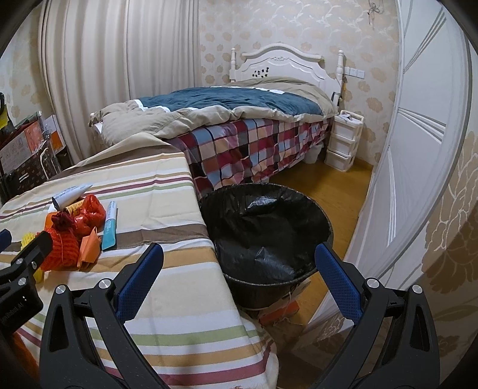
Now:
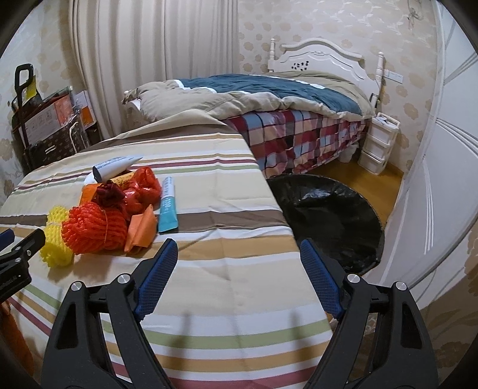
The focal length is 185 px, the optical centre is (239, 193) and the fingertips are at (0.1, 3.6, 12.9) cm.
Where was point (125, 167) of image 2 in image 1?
[79, 195]
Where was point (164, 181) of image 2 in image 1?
[109, 205]
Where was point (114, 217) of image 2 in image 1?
[67, 239]
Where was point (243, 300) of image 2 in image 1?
[161, 306]
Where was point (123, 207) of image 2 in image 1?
[71, 231]
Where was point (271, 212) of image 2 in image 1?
[192, 226]
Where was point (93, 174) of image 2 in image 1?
[53, 204]
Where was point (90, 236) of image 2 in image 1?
[51, 256]
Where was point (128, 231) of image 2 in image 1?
[79, 250]
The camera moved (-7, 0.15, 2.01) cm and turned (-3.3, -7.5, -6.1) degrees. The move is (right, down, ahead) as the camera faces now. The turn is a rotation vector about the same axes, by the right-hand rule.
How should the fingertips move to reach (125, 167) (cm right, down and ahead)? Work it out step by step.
Match in image 1: (79, 195)
Lens distortion: too large to triangulate
Estimated depth ~ 23.8 cm
Right of the camera ~ -17.2 cm
Down from the camera ~ -3.9 cm
Offset = (right, down, depth) - fingertips = (-17.2, -3.9, 23.8) - (0.1, 3.6, 12.9) = (-17.3, -7.5, 10.9) cm
Between the fingers? no
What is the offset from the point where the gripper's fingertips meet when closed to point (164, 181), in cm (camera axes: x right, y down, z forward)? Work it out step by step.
Match in image 1: (109, 205)
Lens distortion: too large to triangulate
Estimated depth ~ 24.7 cm
Right of the camera ~ -10.7 cm
Down from the camera ~ -1.7 cm
Offset = (right, down, depth) - fingertips = (-10.7, -1.7, 24.7) - (0.1, 3.6, 12.9) = (-10.8, -5.3, 11.8) cm
Between the fingers? no
